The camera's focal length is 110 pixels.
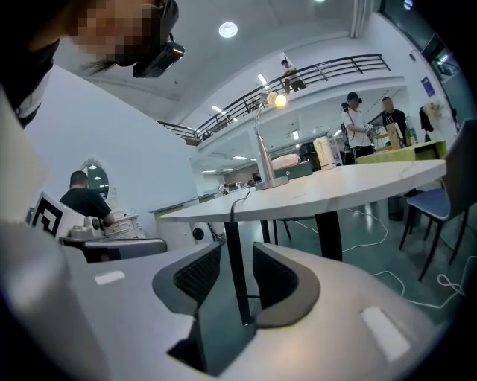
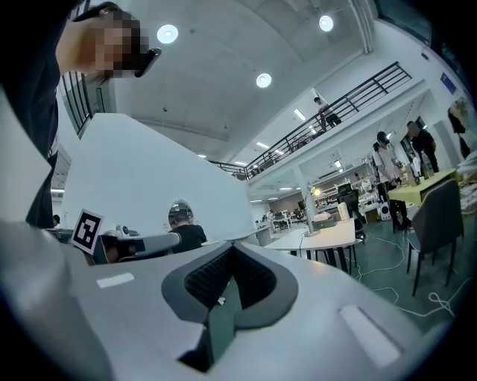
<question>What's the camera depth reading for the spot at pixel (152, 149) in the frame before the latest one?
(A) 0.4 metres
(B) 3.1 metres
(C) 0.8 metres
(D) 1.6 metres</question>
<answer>D</answer>
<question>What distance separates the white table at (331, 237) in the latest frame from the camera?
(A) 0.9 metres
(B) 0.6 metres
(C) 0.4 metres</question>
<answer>B</answer>
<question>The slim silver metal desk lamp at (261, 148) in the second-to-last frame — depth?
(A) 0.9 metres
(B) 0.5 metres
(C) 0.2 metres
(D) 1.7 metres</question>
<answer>B</answer>
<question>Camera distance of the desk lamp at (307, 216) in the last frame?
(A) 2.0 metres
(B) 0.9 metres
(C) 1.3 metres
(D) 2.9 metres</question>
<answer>B</answer>
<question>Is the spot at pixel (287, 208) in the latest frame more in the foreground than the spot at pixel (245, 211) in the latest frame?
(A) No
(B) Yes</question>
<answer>A</answer>
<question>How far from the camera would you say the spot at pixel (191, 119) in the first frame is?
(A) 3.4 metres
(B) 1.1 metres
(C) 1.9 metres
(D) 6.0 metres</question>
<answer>D</answer>
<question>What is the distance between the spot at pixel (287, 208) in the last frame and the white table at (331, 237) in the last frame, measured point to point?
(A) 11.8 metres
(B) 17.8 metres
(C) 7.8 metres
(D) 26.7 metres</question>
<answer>C</answer>
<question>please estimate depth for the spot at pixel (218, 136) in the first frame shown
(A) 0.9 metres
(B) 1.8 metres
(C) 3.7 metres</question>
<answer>C</answer>
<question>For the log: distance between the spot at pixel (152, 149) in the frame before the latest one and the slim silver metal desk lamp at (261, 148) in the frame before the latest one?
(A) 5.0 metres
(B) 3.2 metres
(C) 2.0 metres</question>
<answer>C</answer>
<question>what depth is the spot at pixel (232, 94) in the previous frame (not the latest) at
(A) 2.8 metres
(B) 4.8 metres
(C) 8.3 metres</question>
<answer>B</answer>
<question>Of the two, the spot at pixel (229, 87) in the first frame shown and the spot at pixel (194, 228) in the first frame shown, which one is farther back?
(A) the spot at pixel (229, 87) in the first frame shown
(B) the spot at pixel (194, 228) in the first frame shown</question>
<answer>A</answer>
